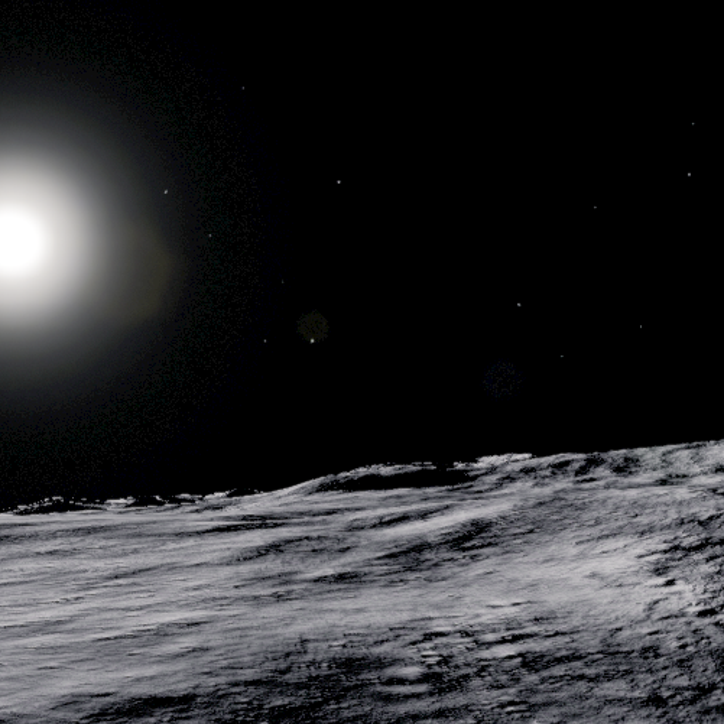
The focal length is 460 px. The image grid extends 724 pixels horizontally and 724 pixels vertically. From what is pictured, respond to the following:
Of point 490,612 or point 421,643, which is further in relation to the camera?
point 490,612

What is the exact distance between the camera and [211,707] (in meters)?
12.4

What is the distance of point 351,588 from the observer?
2608 cm

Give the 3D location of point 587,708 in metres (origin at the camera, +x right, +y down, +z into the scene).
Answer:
(5.80, 8.91, 11.56)

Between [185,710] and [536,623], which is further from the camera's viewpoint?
[536,623]

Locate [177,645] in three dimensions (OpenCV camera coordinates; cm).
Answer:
(-649, 1021, 1727)

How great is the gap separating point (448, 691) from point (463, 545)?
90.1 feet

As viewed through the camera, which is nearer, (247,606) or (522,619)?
(522,619)

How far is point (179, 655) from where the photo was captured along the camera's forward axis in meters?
16.2

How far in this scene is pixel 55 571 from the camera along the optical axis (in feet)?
124

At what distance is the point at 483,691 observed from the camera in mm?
12791

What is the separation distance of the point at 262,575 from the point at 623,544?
25990 mm

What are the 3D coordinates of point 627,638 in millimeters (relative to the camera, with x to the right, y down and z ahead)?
(9573, 9970, 16065)

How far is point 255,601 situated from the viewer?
77.5ft

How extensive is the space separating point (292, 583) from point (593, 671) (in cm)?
1852

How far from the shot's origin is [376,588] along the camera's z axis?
2594cm

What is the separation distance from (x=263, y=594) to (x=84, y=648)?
31.0 feet

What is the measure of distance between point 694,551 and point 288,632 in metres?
27.0

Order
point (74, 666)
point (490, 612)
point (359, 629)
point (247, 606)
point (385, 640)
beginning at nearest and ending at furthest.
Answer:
1. point (74, 666)
2. point (385, 640)
3. point (359, 629)
4. point (490, 612)
5. point (247, 606)

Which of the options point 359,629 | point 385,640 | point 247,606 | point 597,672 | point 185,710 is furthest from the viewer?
point 247,606

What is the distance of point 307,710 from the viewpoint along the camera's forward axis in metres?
12.1

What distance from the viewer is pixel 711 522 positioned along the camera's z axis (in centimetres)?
3571

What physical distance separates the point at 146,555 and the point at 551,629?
38.0 m
